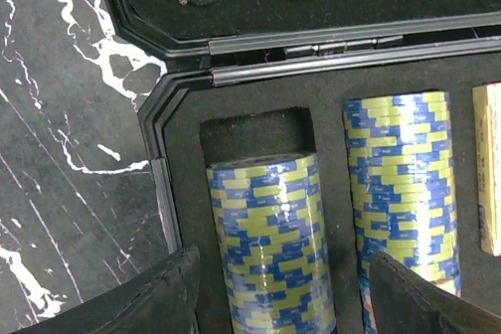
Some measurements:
Measured at the fingertips, my distance to the case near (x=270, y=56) is 6.8 centimetres.
